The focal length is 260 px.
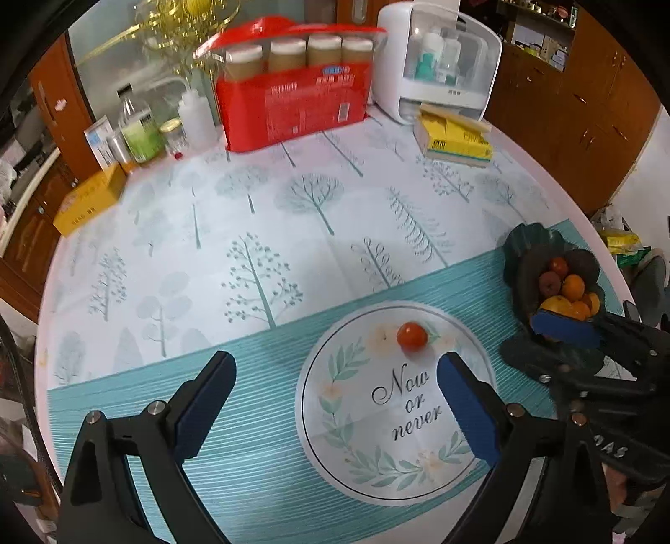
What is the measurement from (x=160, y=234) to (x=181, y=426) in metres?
0.334

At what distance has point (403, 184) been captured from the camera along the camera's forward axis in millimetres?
354

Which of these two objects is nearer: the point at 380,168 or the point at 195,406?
the point at 195,406

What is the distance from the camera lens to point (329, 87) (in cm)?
33.9

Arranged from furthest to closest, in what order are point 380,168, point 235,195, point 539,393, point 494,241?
point 380,168 > point 235,195 > point 494,241 > point 539,393

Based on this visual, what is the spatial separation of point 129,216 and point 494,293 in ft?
1.833

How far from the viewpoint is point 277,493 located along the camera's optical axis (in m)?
0.165

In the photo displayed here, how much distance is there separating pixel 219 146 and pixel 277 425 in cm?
47.7

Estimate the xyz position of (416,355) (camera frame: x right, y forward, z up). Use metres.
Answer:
(0.080, 0.232, -0.069)

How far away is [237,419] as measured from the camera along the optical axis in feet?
0.650

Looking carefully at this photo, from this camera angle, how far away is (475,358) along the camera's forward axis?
229 millimetres

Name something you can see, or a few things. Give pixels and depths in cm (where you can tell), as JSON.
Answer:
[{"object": "yellow box", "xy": [90, 199]}, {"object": "small red tomato", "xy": [411, 336], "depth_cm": 21.8}, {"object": "white storage case", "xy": [440, 67]}, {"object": "yellow tissue pack", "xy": [454, 138], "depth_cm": 35.5}]

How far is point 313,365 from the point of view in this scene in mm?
227

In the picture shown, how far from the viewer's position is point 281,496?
0.538 feet

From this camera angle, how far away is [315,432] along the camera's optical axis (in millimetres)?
197

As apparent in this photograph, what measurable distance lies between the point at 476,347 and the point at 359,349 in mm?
126

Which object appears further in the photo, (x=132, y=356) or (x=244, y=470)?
(x=132, y=356)

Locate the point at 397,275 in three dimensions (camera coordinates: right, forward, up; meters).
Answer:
(0.070, 0.276, 0.009)
